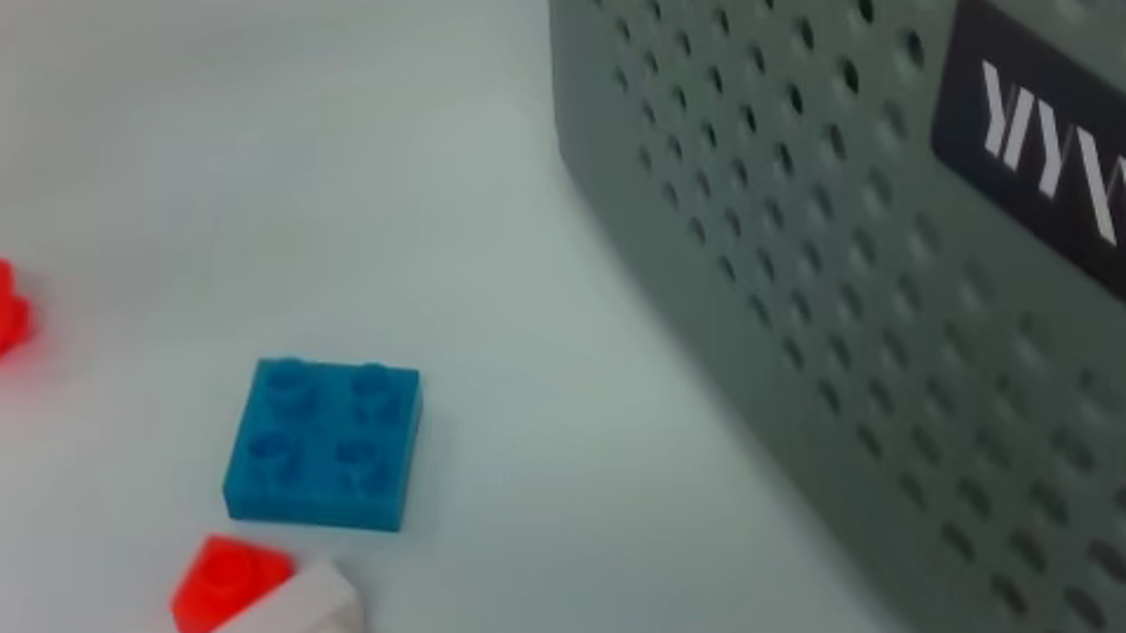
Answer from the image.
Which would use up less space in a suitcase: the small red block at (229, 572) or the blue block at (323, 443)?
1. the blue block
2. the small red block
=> 2. the small red block
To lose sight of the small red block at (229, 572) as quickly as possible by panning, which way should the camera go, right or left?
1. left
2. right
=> 2. right
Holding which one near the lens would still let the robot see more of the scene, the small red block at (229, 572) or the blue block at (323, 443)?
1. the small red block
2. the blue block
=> 1. the small red block
